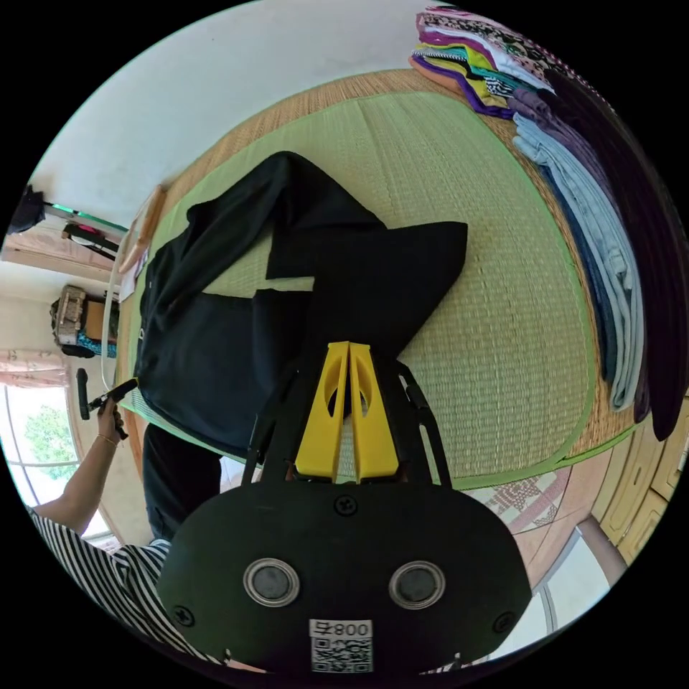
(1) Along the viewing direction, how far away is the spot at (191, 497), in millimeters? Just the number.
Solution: 285
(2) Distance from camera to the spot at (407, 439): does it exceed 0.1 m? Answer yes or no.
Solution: No
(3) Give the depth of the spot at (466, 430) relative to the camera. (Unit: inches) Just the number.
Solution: 6.0
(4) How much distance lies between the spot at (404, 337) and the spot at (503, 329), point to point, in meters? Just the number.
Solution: 0.093
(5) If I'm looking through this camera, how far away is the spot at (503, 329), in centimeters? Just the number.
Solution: 14.7
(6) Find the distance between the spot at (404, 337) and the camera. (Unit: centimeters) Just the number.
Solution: 17.1
